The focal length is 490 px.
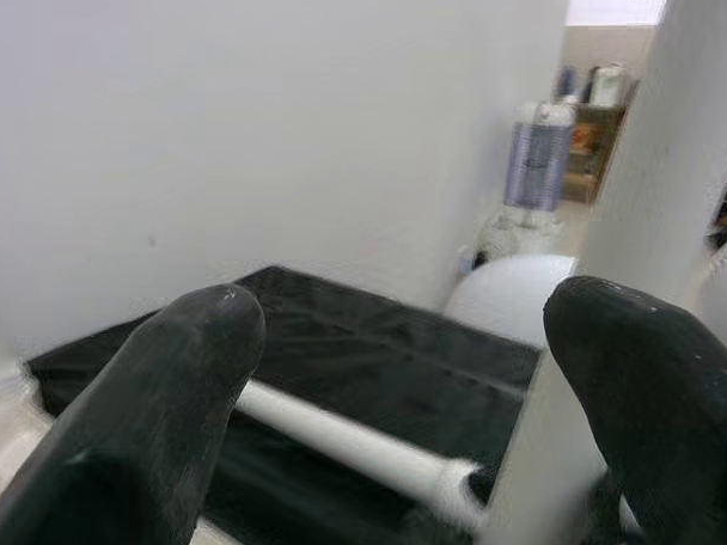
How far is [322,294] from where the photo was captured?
78.4 cm

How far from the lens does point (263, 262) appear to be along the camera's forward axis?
803mm

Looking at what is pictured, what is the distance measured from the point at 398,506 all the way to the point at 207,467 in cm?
36.7

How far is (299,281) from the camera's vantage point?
2.694ft

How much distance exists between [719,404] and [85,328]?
64.0cm

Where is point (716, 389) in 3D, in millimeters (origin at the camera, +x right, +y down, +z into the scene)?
(45, 15, 61)

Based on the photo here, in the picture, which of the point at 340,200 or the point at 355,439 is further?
the point at 340,200

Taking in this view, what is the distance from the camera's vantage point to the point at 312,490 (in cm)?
41.2

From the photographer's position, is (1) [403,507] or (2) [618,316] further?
(1) [403,507]

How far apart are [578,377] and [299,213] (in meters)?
0.77

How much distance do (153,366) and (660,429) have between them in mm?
70

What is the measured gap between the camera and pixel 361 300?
770 millimetres

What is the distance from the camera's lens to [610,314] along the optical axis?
8.2cm

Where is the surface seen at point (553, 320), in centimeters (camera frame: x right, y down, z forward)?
(3.9, 1.0, 9.8)

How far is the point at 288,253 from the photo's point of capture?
2.758 feet

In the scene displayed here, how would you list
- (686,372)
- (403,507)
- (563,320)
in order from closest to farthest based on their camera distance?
(686,372)
(563,320)
(403,507)

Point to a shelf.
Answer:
(598, 112)

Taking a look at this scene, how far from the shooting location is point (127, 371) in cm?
6.4
